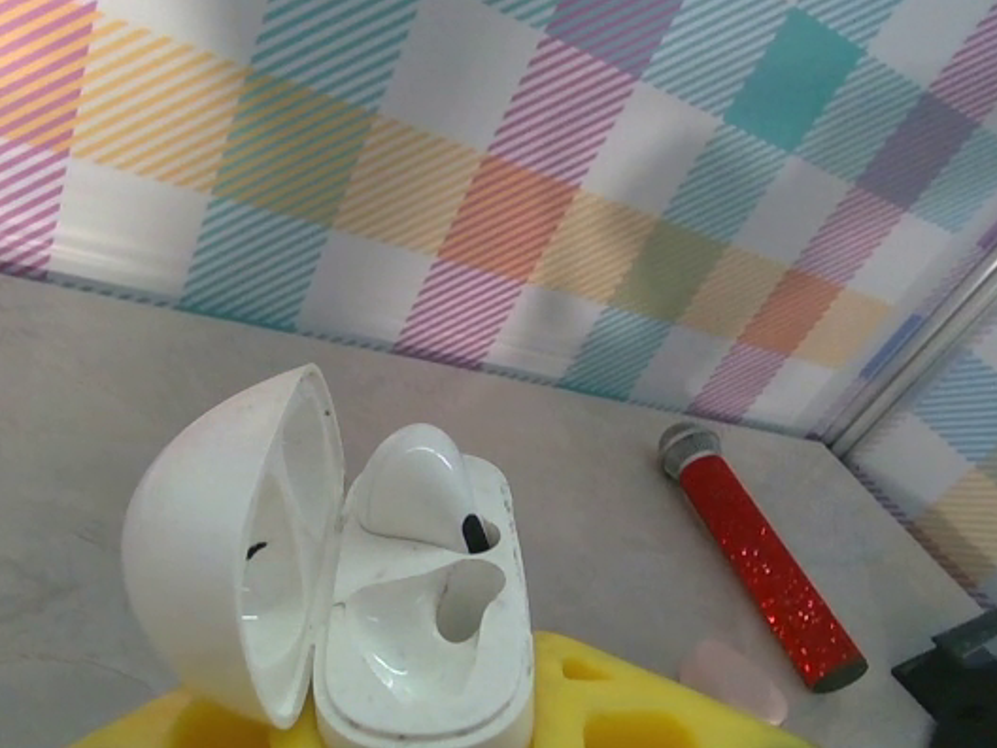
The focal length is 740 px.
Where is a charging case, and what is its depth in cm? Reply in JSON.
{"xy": [263, 590], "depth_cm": 6.8}
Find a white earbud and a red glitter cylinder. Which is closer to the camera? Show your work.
White earbud: at (414, 486), depth ≈ 8.2 cm
Red glitter cylinder: at (818, 643), depth ≈ 47.7 cm
Comparison: 8.2 < 47.7
Answer: white earbud
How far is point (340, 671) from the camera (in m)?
0.065
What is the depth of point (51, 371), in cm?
41.6
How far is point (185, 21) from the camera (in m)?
0.429
